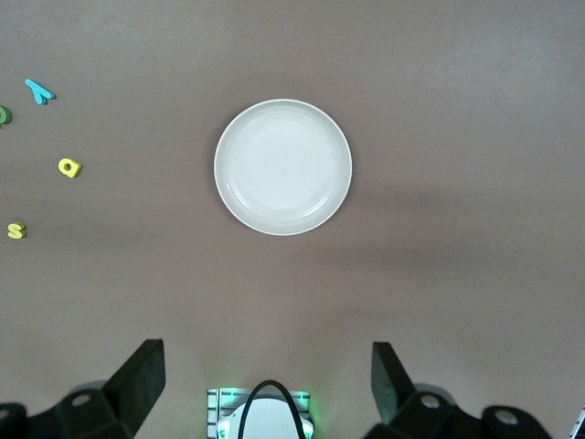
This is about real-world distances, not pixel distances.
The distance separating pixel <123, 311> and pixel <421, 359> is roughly 54.6 cm.
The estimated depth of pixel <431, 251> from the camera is 58.7 cm.
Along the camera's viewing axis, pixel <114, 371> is 64.5 cm out.
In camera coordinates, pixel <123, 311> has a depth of 60.3 cm.
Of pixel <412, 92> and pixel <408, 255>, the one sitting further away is pixel <408, 255>.
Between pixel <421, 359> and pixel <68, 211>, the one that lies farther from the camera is pixel <421, 359>.
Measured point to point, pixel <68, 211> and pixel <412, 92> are 54.6 cm apart.
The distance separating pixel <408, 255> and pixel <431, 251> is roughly 4.0 cm.
